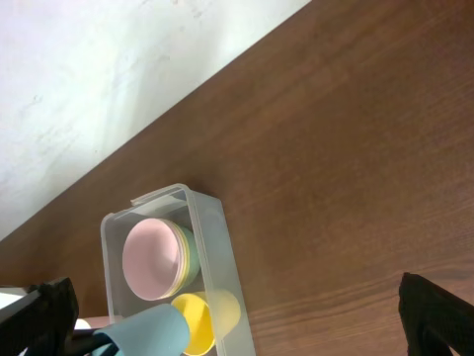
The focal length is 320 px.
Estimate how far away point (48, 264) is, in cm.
74.8
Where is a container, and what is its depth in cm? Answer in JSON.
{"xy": [177, 204], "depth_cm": 49.9}
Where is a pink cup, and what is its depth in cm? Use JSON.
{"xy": [152, 262], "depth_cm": 49.7}
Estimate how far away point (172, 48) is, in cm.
48.5
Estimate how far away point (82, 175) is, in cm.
72.4
